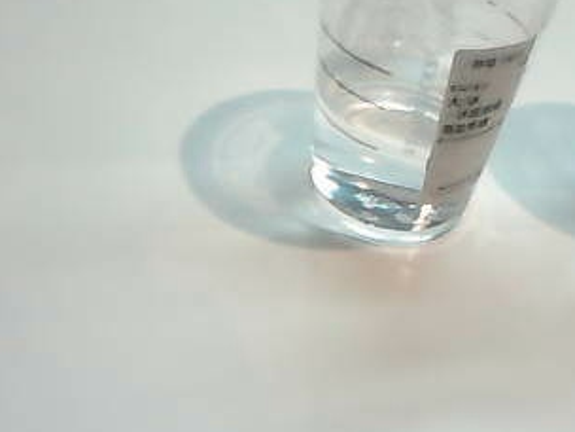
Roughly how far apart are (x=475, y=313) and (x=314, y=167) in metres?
0.082

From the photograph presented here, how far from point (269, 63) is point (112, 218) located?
0.128m

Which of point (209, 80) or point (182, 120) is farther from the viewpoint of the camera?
point (209, 80)

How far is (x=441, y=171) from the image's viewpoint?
29.8 centimetres

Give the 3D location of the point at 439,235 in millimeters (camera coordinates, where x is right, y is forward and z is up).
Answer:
(58, 328, -8)

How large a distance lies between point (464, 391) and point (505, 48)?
4.34 inches

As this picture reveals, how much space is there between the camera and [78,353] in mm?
272

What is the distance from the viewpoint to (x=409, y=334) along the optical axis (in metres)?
0.291

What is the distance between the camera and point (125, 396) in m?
0.262

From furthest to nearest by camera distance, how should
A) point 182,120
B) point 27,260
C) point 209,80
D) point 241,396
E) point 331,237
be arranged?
point 209,80 → point 182,120 → point 331,237 → point 27,260 → point 241,396

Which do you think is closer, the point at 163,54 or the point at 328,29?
the point at 328,29

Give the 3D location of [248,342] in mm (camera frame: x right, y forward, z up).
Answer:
(-12, 281, -40)

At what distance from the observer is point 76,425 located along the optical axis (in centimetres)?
25.4

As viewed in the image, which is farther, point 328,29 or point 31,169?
point 31,169

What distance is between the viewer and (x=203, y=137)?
35.9 centimetres

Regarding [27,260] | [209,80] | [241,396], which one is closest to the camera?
[241,396]

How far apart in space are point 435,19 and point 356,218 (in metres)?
0.092

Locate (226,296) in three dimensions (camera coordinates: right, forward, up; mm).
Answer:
(-20, 295, -27)

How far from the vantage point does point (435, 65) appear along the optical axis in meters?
0.264

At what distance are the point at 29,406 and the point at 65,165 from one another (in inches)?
4.20

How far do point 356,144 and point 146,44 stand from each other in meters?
0.151

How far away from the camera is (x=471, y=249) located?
0.326m

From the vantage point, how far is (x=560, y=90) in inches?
16.75
